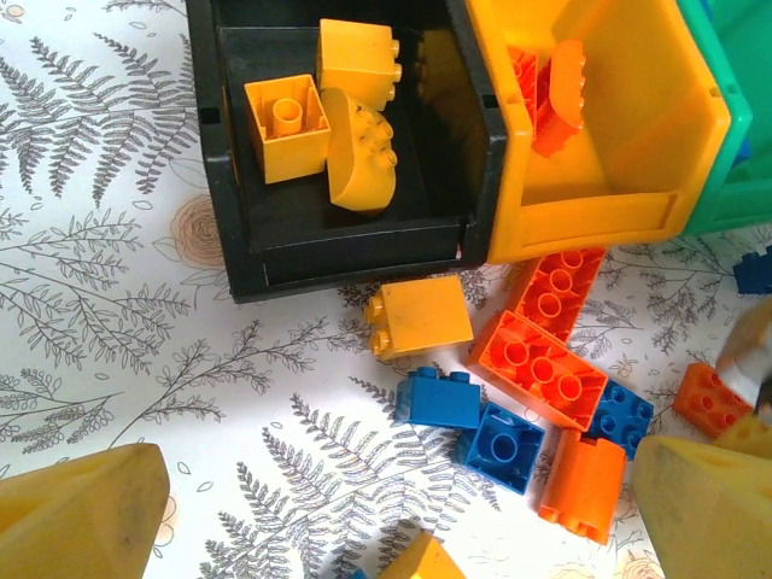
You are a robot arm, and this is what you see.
Quick one: tapping the orange lego near (583, 489) to move it farther from the yellow lego near (416, 316). left or right side, as seen in the image?

left

Would light from a torch held at the yellow lego near (416, 316) have to travel left or right across the picture to reach the orange lego near (583, 489)?

right

Which direction in the camera image, right or left, would you advise sending the gripper so it ends up nearer the blue lego near (502, 449)?

right

To push the blue lego near (502, 449) off the farther of the photo's left and right edges, which side of it do I poke, left or right?

right

